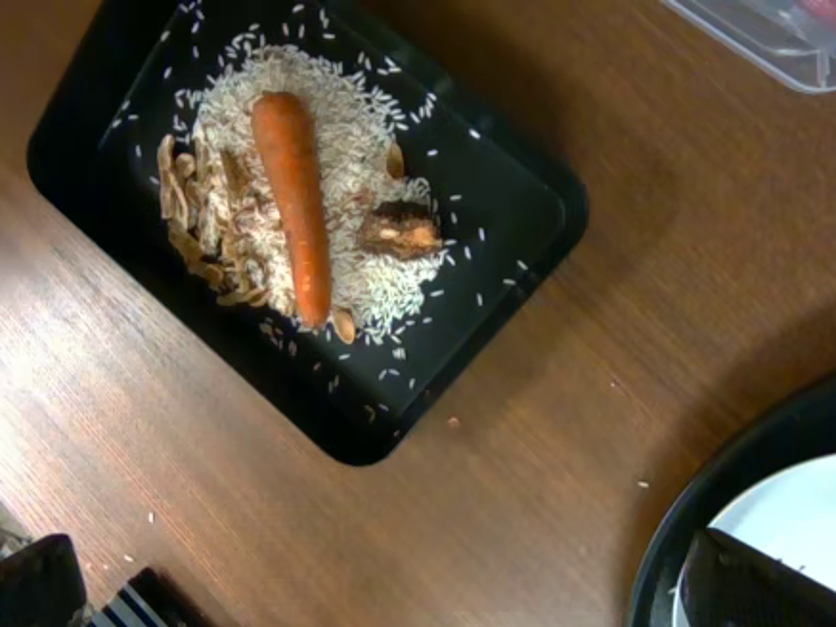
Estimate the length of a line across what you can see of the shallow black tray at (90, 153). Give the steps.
Real size ≈ 19.5 cm
Edges: (173, 310), (409, 46)
Apparent size = √((409 - 173)² + (310 - 46)²) = 354 px
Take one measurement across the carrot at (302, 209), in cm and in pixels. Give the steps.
Real size ≈ 11.9 cm
Edges: (273, 92), (328, 313)
Apparent size = √((328 - 273)² + (313 - 92)²) = 228 px
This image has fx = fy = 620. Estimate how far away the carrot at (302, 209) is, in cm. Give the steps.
Depth = focal length × real size / apparent size = 620 × 11.9 / 228 = 32.4 cm
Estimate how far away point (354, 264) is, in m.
0.345
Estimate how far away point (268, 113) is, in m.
0.320
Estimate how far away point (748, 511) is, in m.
0.312
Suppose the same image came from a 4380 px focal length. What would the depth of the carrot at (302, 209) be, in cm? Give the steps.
Depth = focal length × real size / apparent size = 4380 × 11.9 / 228 = 228.6 cm
